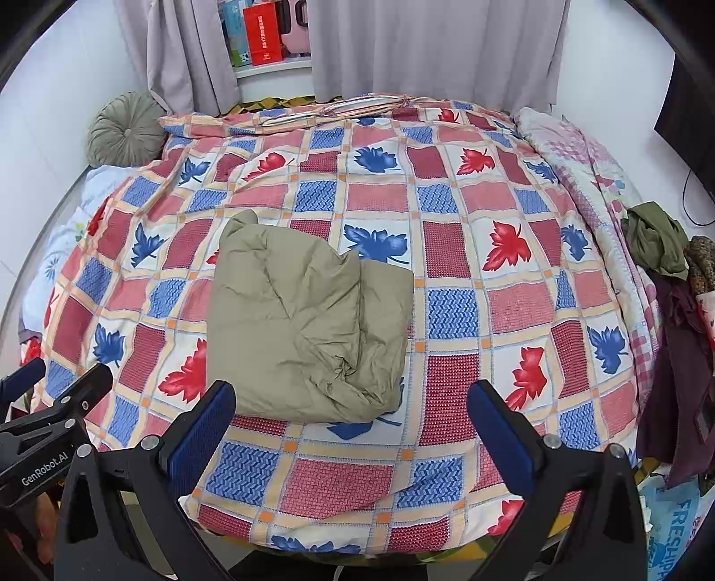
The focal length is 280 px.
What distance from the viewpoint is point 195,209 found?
604mm

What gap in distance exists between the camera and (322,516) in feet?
0.96

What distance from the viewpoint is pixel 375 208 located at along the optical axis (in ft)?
1.98

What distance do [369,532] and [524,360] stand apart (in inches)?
14.68

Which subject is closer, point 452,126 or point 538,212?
point 538,212

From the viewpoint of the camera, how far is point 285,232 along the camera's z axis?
1.315 feet

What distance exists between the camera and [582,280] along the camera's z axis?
484mm

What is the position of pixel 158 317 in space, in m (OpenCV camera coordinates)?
(-0.401, 0.025, 0.471)

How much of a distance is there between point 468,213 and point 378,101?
539 mm

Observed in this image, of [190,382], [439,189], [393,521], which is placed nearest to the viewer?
[393,521]

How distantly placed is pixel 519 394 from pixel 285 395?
0.37 metres

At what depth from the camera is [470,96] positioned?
823 mm

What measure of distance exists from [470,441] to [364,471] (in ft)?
0.55

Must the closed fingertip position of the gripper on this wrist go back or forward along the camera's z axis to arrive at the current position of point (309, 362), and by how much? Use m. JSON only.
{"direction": "forward", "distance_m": 0.212}

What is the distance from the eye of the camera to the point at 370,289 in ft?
1.27

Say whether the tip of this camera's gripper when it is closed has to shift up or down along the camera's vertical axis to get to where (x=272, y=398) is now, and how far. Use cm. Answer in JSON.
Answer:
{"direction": "down", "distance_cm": 7.6}

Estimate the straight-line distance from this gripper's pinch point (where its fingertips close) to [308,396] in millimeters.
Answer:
206

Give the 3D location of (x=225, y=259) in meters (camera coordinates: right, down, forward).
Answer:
(-0.207, -0.075, 0.415)

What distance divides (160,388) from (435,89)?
1297mm

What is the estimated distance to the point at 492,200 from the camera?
0.58 meters

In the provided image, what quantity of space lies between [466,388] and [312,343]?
0.26m

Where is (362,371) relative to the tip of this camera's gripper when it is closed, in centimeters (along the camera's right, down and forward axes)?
(1.5, 5.0, 22.3)

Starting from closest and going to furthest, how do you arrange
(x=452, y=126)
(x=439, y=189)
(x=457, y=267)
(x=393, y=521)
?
(x=393, y=521) < (x=457, y=267) < (x=439, y=189) < (x=452, y=126)

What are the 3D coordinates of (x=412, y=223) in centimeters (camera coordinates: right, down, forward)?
(13.7, -18.2, 58.0)

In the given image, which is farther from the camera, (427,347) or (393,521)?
(427,347)

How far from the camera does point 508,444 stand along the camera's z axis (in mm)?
72

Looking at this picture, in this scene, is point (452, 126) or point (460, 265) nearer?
point (460, 265)
